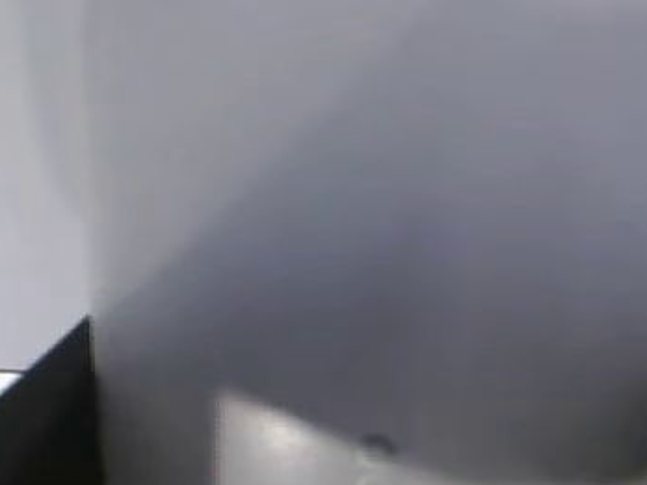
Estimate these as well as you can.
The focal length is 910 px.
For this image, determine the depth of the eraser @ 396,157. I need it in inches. Estimated at 3.5 inches.
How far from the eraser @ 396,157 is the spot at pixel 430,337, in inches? The distance is about 0.8 inches.
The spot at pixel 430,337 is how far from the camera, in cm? I'd say 9.5 centimetres.
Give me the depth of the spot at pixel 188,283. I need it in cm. Close to 9.5 centimetres.
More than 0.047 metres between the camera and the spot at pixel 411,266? Yep.
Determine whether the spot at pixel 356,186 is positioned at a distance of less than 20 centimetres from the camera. Yep.
